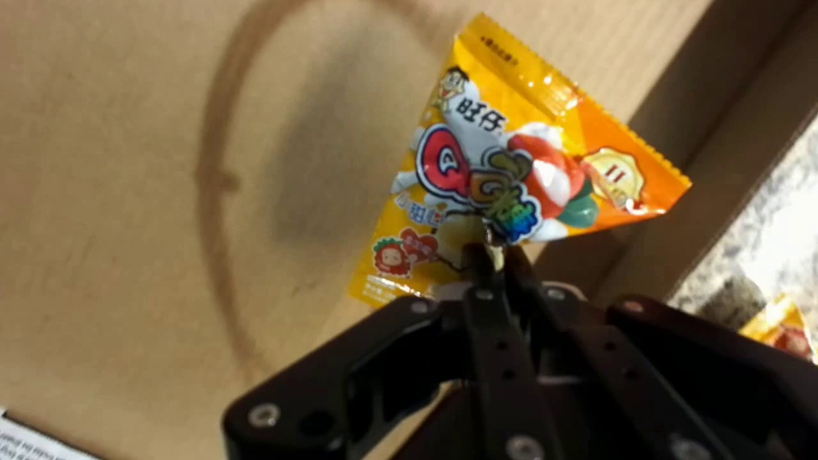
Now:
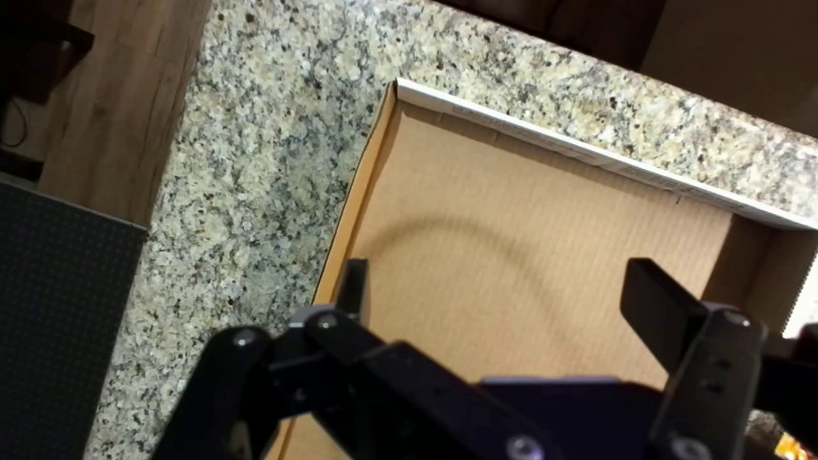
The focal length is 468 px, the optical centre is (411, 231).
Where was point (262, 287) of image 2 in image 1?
out of view
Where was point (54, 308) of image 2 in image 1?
out of view
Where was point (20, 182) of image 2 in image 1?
out of view
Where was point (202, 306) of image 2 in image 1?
out of view
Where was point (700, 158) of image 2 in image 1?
out of view
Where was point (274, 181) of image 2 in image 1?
out of view
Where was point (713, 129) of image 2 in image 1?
out of view
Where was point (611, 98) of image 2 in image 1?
out of view
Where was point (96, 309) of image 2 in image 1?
out of view
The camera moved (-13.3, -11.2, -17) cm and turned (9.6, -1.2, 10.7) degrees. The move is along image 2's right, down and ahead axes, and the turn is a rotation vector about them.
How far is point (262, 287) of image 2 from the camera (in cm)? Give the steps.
In image 1: out of view, so can't triangulate
Depth by eye: about 38.0 cm
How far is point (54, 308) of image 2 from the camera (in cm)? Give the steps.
In image 1: out of view, so can't triangulate
Depth by eye: about 114.4 cm
